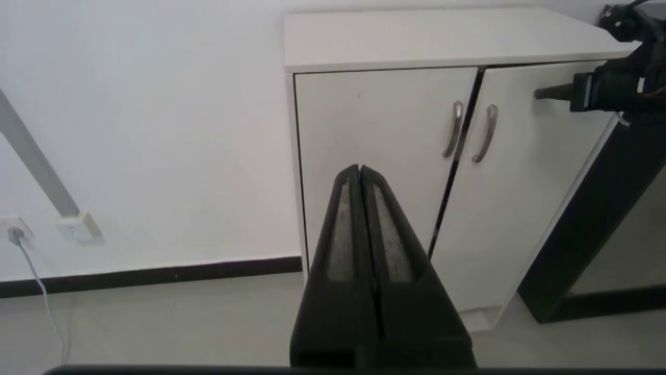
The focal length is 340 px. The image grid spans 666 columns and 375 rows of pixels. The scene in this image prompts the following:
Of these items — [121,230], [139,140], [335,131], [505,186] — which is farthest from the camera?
[121,230]

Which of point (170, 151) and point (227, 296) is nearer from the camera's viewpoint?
point (170, 151)

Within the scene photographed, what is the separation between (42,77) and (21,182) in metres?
0.274

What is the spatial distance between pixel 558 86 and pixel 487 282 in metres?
0.471

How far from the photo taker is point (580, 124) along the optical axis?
491 mm

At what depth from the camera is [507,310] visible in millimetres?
943

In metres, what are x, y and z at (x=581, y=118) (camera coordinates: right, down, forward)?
(0.359, -0.107, 0.484)

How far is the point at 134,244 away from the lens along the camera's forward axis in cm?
88.5

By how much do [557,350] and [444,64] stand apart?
867mm

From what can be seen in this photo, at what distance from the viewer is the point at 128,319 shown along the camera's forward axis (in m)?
0.911

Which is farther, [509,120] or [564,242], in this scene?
[564,242]

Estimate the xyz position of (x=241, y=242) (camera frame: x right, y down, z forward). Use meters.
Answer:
(-0.248, 0.137, 0.930)

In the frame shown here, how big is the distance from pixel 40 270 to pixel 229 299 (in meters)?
0.512

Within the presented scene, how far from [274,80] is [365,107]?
0.977 ft

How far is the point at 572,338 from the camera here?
2.953ft

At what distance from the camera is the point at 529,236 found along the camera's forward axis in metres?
0.650

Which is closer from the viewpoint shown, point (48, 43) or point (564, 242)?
point (48, 43)

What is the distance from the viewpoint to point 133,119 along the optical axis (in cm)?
66.9

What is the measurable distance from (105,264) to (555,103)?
42.63 inches

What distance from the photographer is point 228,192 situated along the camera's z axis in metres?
0.815

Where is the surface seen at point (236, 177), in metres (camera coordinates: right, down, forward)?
(-0.222, -0.034, 0.789)

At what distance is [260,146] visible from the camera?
2.437 ft

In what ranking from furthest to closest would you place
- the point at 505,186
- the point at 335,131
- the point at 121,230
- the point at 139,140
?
the point at 121,230 > the point at 139,140 > the point at 505,186 > the point at 335,131
